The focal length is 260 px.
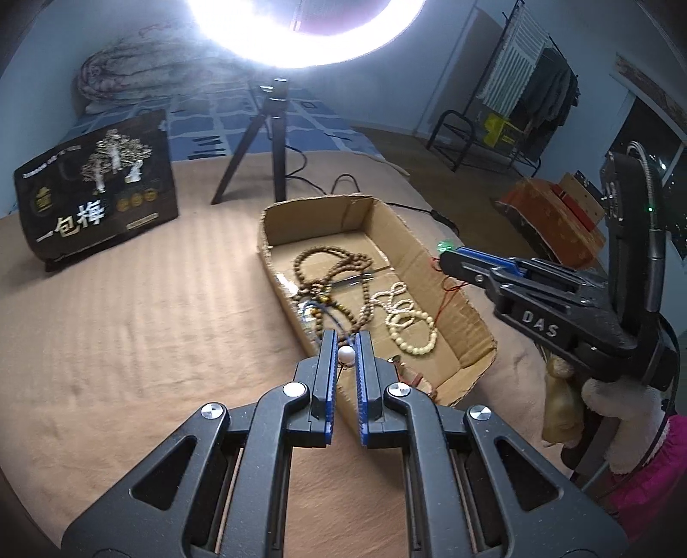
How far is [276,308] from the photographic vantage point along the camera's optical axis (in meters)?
0.28

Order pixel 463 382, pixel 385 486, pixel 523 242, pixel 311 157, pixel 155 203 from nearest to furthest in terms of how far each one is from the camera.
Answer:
pixel 385 486 → pixel 463 382 → pixel 155 203 → pixel 311 157 → pixel 523 242

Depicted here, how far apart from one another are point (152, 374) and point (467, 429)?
0.839 feet

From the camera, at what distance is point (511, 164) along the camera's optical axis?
248.5 cm

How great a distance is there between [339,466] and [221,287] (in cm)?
22.0

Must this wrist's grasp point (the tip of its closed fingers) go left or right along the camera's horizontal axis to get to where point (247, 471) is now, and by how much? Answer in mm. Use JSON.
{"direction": "left", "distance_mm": 22}

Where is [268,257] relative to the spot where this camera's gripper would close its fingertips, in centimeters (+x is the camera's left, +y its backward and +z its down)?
(7.0, -10.8, -4.7)

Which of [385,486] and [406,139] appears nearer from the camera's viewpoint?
[385,486]

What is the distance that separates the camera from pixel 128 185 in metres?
0.23

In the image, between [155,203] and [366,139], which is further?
[366,139]

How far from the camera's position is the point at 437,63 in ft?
4.73

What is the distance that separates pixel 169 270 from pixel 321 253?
0.632 ft

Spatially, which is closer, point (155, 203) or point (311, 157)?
point (155, 203)

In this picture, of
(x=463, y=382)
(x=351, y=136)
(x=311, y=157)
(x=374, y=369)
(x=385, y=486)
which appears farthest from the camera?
(x=351, y=136)

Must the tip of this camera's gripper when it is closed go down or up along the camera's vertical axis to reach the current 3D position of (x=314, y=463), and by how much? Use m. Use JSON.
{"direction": "down", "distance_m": 0.133}

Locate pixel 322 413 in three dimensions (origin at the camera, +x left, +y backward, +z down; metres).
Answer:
(0.007, -0.074, 0.044)

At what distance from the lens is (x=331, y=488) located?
0.567 ft

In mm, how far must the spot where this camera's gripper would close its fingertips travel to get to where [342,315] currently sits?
160

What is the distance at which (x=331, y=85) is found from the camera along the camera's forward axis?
1.40 meters

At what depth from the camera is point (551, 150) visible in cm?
201.4

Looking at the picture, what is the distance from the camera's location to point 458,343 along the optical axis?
0.944ft

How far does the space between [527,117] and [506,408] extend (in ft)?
7.85

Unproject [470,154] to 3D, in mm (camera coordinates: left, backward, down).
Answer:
(-1156, -2061, -1066)

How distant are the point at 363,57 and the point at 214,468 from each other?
6.211 feet

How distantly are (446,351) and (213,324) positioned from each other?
0.26m

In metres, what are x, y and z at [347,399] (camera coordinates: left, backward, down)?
(-0.003, -0.193, 0.102)

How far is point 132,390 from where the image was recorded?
16.9 centimetres
